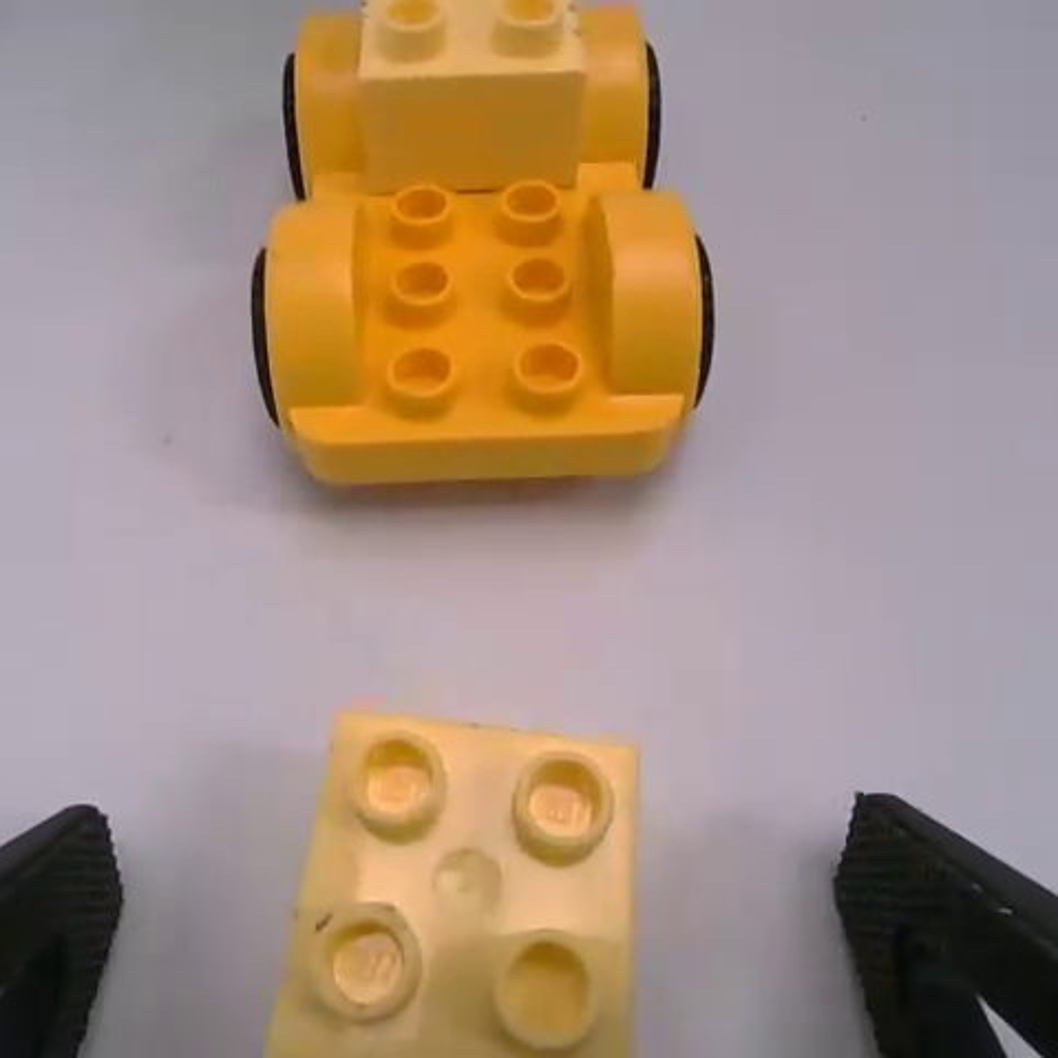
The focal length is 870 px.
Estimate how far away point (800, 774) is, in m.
0.107
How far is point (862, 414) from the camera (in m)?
0.135
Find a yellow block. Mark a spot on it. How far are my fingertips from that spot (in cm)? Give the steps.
Where the fingertips would meet: pixel (480, 849), depth ≈ 9.5 cm
Yellow block: pixel (464, 915), depth ≈ 8.1 cm
Ahead = object depth − fingertip depth = 8.1 − 9.5 = -1.4 cm
Right of the fingertips ≈ -0.2 cm
Down from the fingertips ≈ 0.1 cm
Distance = √(ahead² + right² + down²) = √((-1.4)² + (-0.2)² + 0.1²) = 1.4 cm
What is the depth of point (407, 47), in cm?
11.9
